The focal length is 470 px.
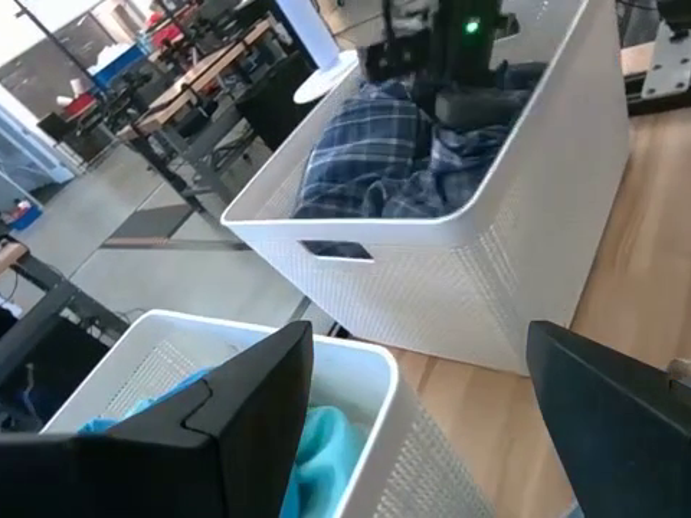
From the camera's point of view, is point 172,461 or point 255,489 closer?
point 172,461

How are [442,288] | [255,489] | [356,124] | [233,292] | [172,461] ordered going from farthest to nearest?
1. [233,292]
2. [356,124]
3. [442,288]
4. [255,489]
5. [172,461]

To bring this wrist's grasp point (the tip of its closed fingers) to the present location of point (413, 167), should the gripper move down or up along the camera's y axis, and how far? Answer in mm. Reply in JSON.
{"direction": "up", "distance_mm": 110}

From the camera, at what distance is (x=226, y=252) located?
3213mm

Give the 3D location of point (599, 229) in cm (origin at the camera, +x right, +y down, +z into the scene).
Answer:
(26.4, -3.1, 46.3)

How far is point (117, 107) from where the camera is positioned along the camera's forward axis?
11.508 feet

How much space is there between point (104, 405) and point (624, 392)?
432 mm

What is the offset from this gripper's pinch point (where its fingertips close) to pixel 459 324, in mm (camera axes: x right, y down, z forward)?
(77, 35, 278)

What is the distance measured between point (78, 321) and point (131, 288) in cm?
94.5

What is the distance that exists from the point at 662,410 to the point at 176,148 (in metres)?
3.756

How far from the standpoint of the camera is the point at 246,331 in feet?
1.071

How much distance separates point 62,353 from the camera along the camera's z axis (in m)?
2.592

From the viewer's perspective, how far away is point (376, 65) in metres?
0.367

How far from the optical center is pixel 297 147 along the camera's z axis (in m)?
0.544

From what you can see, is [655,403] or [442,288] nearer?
[655,403]

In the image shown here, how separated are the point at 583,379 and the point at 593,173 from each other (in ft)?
1.367

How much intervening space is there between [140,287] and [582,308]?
3624 mm

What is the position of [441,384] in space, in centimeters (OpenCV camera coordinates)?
(9.9, 12.9, 47.1)

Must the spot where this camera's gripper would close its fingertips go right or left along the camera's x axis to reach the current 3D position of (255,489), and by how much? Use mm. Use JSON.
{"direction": "left", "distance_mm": 33}

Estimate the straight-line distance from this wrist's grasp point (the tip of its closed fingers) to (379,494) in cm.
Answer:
13.4

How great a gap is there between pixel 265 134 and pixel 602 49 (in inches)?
134.47

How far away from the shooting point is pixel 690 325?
0.365 meters

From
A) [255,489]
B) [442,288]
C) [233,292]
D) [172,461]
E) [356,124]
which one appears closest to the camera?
[172,461]

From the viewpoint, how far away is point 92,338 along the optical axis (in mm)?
2699

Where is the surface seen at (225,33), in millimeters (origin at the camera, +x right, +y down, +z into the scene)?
(-941, -1778, 3764)

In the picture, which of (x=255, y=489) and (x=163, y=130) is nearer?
(x=255, y=489)

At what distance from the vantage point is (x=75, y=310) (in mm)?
2752
